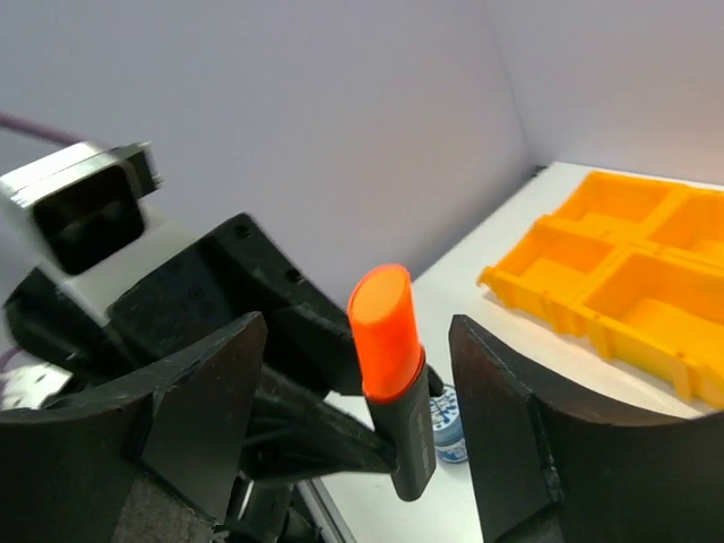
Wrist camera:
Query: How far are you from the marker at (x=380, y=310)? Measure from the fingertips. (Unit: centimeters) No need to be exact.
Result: Approx. 3 centimeters
